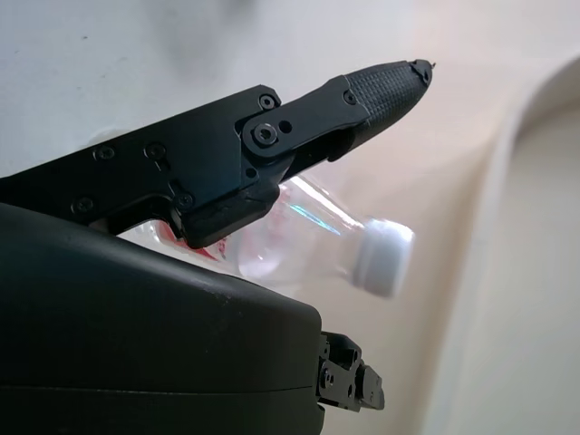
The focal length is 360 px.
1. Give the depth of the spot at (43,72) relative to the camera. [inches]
About 6.5 inches.
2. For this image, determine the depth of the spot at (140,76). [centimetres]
The spot at (140,76) sits about 21.4 centimetres away.
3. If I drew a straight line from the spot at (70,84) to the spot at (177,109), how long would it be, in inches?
About 3.0 inches.
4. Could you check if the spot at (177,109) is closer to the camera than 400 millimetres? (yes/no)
yes
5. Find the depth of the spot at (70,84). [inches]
6.9 inches from the camera.
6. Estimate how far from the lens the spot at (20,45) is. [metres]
Estimated at 0.156 metres.
